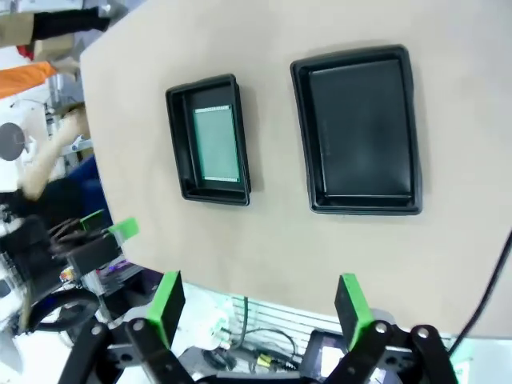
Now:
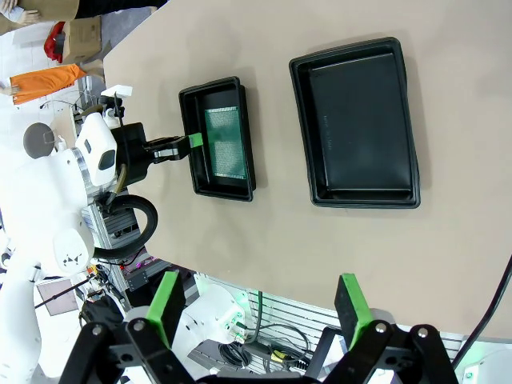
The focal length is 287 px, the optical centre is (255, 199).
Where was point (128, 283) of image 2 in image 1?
[104, 288]
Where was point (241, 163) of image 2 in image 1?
[234, 166]
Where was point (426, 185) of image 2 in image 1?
[427, 192]
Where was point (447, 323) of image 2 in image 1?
[443, 323]
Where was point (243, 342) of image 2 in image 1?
[228, 347]
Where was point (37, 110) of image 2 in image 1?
[7, 109]
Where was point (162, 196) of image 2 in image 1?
[145, 201]
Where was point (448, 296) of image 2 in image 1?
[444, 297]
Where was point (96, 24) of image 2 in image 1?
hidden
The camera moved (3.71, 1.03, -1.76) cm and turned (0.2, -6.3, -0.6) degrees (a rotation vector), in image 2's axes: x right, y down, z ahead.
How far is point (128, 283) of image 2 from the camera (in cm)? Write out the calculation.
In image 1: (104, 288)
Lens distortion: too large to triangulate
Estimated depth ≈ 170.4 cm
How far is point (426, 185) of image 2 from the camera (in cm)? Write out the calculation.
In image 1: (427, 192)
Lens distortion: too large to triangulate
Estimated depth ≈ 29.8 cm
